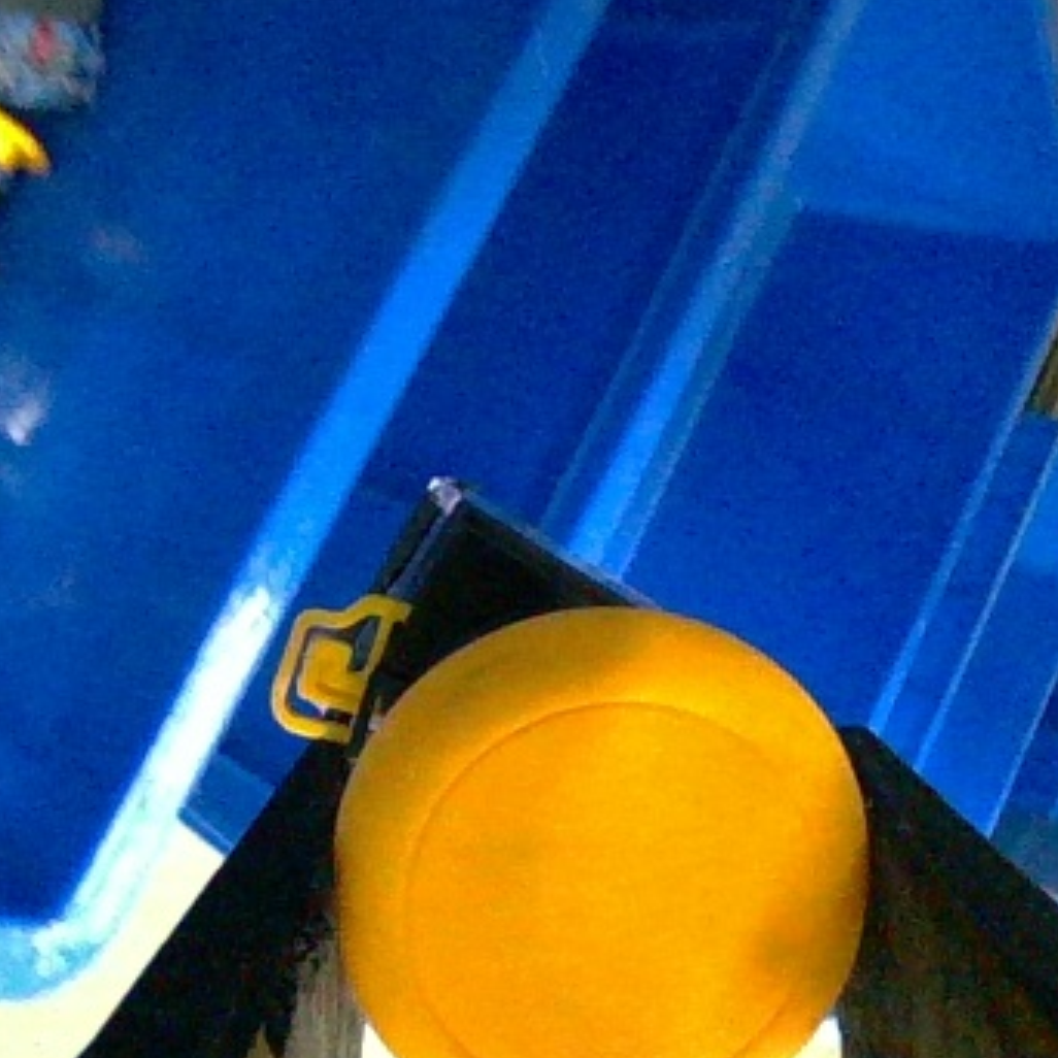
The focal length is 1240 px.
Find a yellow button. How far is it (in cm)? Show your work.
Position in the image: (601, 824)
Endpoints: (341, 870), (864, 870)
Apparent size = 864 − 341 = 523 px
Actual size ≈ 3.6 cm
Depth = focal length × actual size ÷ apparent size = 1240 × 3.6 ÷ 523 = 8.5 cm
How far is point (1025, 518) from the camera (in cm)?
83.4
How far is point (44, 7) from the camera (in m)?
0.325
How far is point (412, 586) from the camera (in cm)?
11.4
